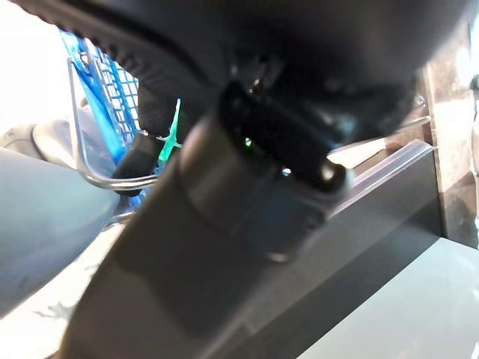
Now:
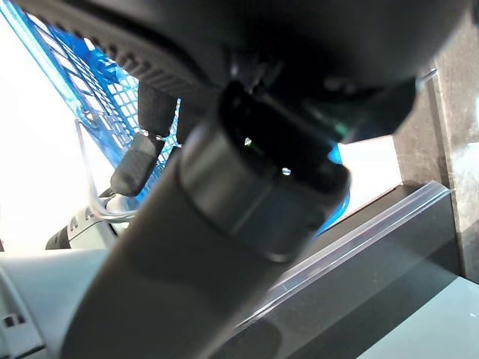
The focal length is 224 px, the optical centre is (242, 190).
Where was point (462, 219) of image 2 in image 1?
[445, 178]
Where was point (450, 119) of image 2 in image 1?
[434, 71]
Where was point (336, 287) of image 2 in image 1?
[318, 247]
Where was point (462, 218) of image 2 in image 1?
[444, 177]
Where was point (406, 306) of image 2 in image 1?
[388, 267]
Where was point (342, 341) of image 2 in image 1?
[325, 303]
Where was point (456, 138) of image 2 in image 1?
[440, 93]
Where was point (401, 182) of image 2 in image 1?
[384, 146]
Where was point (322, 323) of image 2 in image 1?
[304, 284]
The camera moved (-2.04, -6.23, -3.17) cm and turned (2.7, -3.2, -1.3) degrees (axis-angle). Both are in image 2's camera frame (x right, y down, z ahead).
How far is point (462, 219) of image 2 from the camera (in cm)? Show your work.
Same point in image 1: (445, 178)
Lens distortion: small
Without the rotation = (445, 178) rotated by (-2.7, 3.2, 1.3) degrees = (469, 193)
Parallax in y = 193 - 219 = -26 px
Pixels from centre = 193 - 190 = 3 px
Depth = (focal length * move down - pixels from centre * move ahead) / parallax = (224 * (-6.23) - 3 * (-3.17)) / (-26) = (-1395.52 - (-9.51)) / (-26) = -1386.01 / (-26) = 53.3 cm
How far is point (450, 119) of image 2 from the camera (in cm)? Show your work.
Same point in image 1: (434, 71)
Lens distortion: small
Without the rotation = (434, 71) rotated by (-2.7, 3.2, 1.3) degrees = (454, 83)
Parallax in y = 83 - 119 = -36 px
Pixels from centre = 83 - 190 = -107 px
Depth = (focal length * move down - pixels from centre * move ahead) / parallax = (224 * (-6.23) - (-107) * (-3.17)) / (-36) = (-1395.52 - 339.19) / (-36) = -1734.71 / (-36) = 48.2 cm
